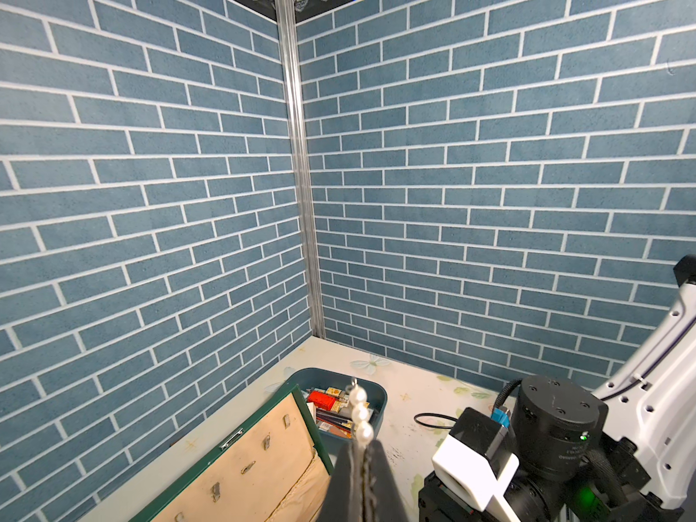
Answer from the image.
depth order the surface at (612, 490) vs the surface at (611, 251) - farther	the surface at (611, 251)
depth order the surface at (550, 428) vs the surface at (385, 272) - farther	the surface at (385, 272)
depth order the surface at (677, 319) vs the surface at (416, 298) - farther	the surface at (416, 298)
estimated depth of the surface at (248, 162)	75.1cm
line length the surface at (416, 298) to the surface at (612, 490)	58.1cm
